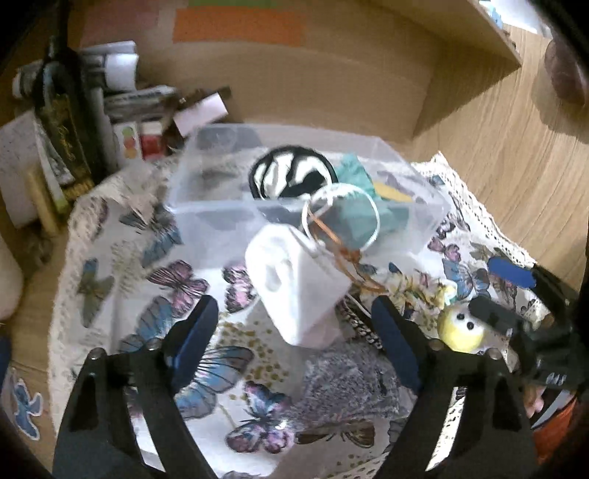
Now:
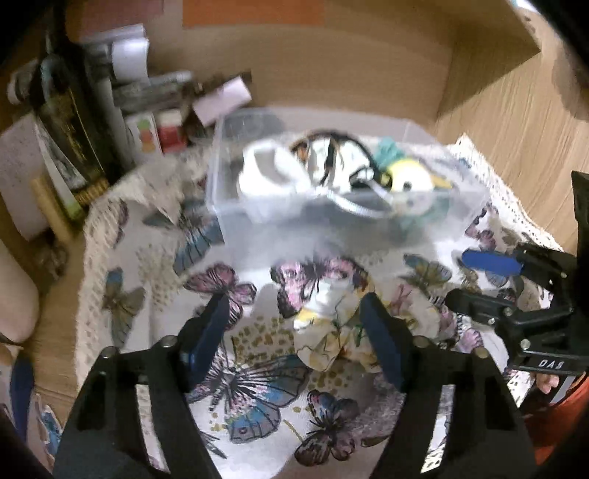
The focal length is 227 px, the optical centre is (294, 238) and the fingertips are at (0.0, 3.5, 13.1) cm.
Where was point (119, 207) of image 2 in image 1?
[100, 205]
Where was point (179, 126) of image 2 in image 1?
[160, 135]
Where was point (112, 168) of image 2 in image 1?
[98, 169]
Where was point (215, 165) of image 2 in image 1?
[179, 175]
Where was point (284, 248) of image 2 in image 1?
[238, 252]
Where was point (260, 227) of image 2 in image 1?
[218, 231]
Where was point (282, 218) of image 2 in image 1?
[239, 225]
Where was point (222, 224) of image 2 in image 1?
[181, 227]
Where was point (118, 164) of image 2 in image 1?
[103, 166]
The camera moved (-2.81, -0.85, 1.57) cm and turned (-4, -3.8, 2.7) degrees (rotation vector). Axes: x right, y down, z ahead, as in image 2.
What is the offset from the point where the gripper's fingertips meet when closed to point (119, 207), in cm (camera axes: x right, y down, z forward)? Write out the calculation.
Same point in image 1: (100, 205)
Lens distortion: too large to triangulate
Depth by eye ≈ 17.1 cm
Right of the camera ≈ -17.1 cm
Down from the camera ≈ -3.1 cm
From the fingertips = (right, down, depth) − fingertips = (-17.1, -3.1, 17.1) − (0.0, 3.5, 13.1) = (-17.1, -6.6, 4.0) cm
If I closed now, would that point be between the fingertips? no
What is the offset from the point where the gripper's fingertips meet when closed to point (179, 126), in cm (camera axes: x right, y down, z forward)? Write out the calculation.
Same point in image 1: (160, 135)
Lens distortion: too large to triangulate
Depth by eye ≈ 21.1 cm
Right of the camera ≈ -13.1 cm
Down from the camera ≈ -12.8 cm
From the fingertips = (right, down, depth) − fingertips = (-13.1, -12.8, 21.1) − (0.0, 3.5, 13.1) = (-13.1, -16.3, 8.0) cm
If I closed now, would that point be between the fingertips? no
